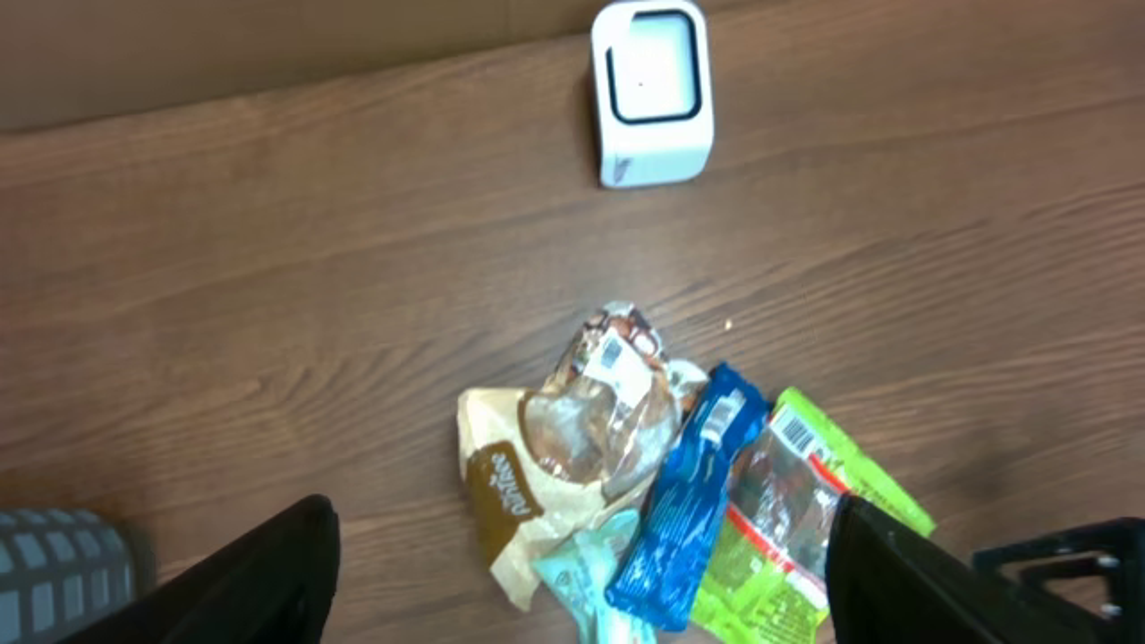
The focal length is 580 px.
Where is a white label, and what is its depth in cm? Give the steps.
Position in the image: (618, 367)
Edge pixels: (597, 350), (648, 389)
Span in pixels = sqrt((648 - 597)**2 + (389 - 350)**2) = 64 px
Real span ~ 4.7 cm
Distance = focal length * real span / span in pixels = 580 * 4.7 / 64 = 42.6 cm
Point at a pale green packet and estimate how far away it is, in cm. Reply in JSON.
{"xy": [761, 600], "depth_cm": 41.3}
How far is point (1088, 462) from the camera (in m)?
0.47
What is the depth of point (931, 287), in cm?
50.1
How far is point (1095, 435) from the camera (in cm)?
47.8
